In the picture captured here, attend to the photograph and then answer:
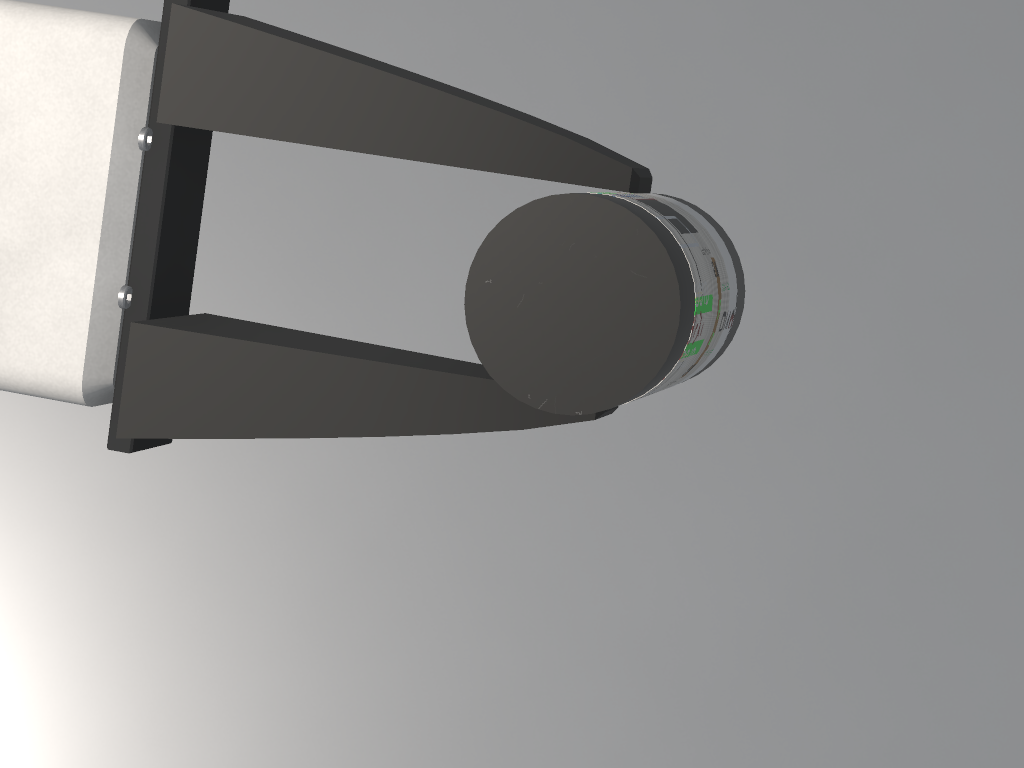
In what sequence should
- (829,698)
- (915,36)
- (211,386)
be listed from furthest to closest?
(915,36) → (829,698) → (211,386)

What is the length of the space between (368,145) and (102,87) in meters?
0.060

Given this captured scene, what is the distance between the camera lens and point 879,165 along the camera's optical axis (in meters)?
0.741

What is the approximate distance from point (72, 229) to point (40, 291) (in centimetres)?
1.5

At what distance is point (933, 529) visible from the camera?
0.709 meters

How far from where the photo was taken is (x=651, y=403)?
721mm

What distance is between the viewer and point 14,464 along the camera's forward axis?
2.357 ft

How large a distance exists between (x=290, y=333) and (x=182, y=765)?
0.167 meters

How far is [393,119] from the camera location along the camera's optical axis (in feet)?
1.771

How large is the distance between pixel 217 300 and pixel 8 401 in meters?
0.064

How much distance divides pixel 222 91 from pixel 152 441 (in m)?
0.082

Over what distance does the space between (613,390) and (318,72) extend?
0.100 metres

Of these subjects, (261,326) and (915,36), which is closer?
(261,326)

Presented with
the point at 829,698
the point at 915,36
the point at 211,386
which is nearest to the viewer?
the point at 211,386

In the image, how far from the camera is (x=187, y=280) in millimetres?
579

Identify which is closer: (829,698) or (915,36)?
(829,698)

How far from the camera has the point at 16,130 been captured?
1.836 ft

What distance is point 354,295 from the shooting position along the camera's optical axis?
0.732 m

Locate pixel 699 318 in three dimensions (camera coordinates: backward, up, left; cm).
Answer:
(-51.0, 1.3, -3.7)

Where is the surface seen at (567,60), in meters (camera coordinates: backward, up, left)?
(-0.752, 0.093, -0.016)

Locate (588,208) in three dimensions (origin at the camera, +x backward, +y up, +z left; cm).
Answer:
(-49.4, 3.3, -1.4)

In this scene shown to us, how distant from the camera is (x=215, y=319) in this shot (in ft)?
1.910
